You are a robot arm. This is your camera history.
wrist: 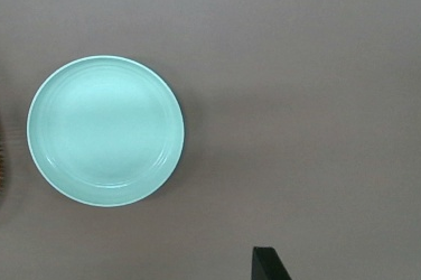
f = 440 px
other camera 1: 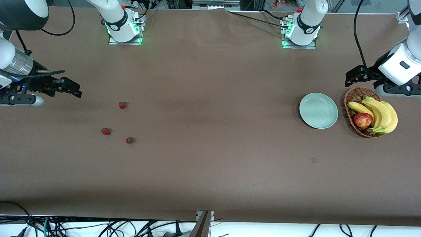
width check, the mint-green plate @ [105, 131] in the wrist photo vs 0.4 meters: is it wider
No.
